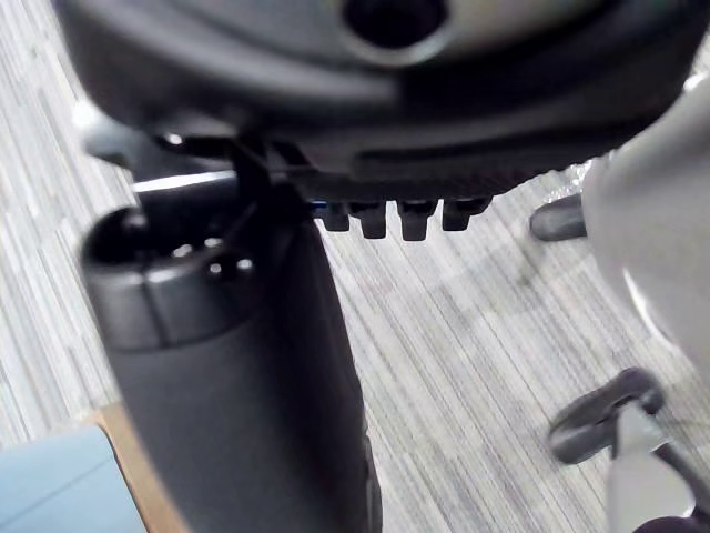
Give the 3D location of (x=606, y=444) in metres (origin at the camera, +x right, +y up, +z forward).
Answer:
(0.401, -0.283, 0.550)

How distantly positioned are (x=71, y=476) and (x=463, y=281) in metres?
0.768

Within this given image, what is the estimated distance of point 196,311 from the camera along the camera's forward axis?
42 mm

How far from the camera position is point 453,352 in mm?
620

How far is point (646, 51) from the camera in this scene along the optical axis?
42 millimetres

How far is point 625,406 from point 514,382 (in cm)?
16.4

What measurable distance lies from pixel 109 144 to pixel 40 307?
1.382 m

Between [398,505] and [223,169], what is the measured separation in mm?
819

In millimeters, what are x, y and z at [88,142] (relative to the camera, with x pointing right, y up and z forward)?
(-40, 19, 49)

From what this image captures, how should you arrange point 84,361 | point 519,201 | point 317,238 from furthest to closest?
point 84,361 → point 519,201 → point 317,238

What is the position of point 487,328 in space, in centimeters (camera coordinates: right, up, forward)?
(22.3, -9.9, 59.7)

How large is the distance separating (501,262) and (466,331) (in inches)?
5.42

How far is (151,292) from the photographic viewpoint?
0.134 ft

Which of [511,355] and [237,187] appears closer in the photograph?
[237,187]

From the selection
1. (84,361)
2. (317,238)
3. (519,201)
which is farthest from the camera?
(84,361)

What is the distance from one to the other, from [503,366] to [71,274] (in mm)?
1147

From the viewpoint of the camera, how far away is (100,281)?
4.2 cm

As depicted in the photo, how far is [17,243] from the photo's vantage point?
1.026m

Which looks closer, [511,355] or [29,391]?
[511,355]

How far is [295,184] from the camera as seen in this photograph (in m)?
0.061

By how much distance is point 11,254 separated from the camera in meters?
1.047

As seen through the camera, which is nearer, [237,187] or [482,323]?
[237,187]

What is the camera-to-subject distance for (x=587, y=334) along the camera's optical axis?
0.549 metres
